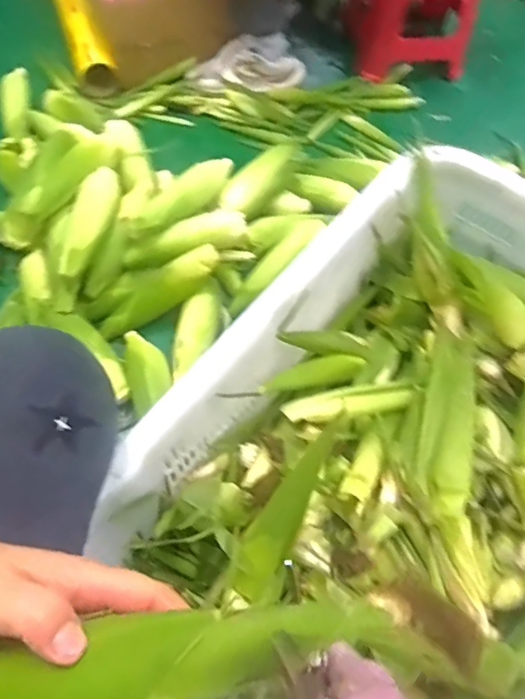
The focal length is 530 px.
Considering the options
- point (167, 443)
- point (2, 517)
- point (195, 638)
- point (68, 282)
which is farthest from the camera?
point (68, 282)

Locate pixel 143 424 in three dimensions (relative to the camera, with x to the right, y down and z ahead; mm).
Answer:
(-114, 71, 504)

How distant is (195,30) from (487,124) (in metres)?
0.763

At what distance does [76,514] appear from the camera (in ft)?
1.365

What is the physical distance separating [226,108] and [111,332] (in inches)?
25.40

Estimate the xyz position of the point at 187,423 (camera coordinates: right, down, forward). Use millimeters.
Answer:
(-76, 75, 535)

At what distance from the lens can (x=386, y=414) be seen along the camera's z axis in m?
0.606

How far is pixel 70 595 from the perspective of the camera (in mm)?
266

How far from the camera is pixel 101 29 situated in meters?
1.244

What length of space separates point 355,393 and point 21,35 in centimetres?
137.7

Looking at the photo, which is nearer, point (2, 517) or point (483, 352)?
point (2, 517)

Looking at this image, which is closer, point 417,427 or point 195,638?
point 195,638

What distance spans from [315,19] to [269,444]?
128.4 cm

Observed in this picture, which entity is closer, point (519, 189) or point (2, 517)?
point (2, 517)

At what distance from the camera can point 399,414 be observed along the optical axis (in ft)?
1.982

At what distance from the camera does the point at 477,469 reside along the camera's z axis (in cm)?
56.6

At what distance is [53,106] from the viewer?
1204 millimetres

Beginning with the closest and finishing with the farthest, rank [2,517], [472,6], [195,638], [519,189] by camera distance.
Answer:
[195,638]
[2,517]
[519,189]
[472,6]

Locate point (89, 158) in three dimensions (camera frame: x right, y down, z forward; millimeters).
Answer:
(-310, -342, 948)

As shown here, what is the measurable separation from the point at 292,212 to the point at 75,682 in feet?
3.030

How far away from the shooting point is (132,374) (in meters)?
0.893

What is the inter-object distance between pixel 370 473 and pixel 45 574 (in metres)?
0.384

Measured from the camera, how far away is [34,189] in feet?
2.955
